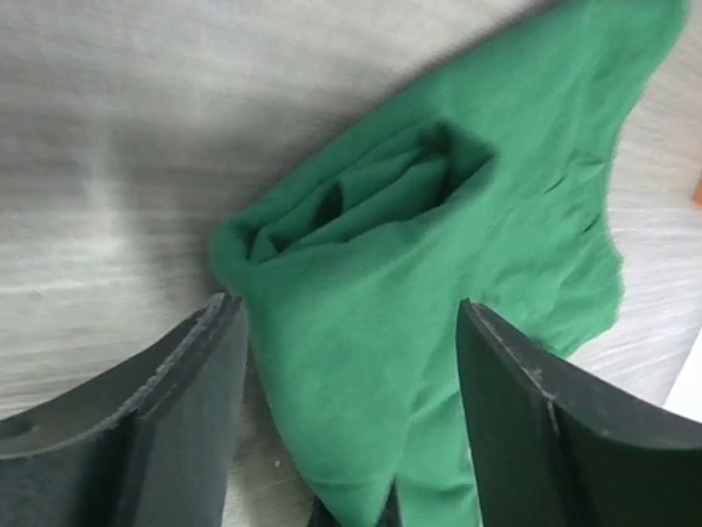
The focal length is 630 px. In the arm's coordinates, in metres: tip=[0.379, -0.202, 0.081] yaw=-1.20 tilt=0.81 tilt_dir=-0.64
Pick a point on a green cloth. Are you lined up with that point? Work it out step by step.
Green cloth: at (441, 230)
Going straight down, the gripper lands at: (218, 224)
Gap right in the image ≈ 0.069 m
Gap up in the image ≈ -0.014 m
Image right, in the arm's axes = (cos(yaw), sin(yaw)) = (cos(-1.20), sin(-1.20)) = (0.362, -0.932)
Image up, in the arm's axes = (-sin(yaw), cos(yaw)) = (0.932, 0.362)
Move = gap right × image right + gap up × image up = 0.069 × (0.362, -0.932) + (-0.014) × (0.932, 0.362) = (0.012, -0.069) m
Goal = tip + move = (0.379, -0.202) + (0.012, -0.069) = (0.391, -0.271) m
Distance to move = √(0.012² + (-0.069)²) = 0.070 m
Lined up (within 0.02 m)? 0.070 ≥ 0.02, so no
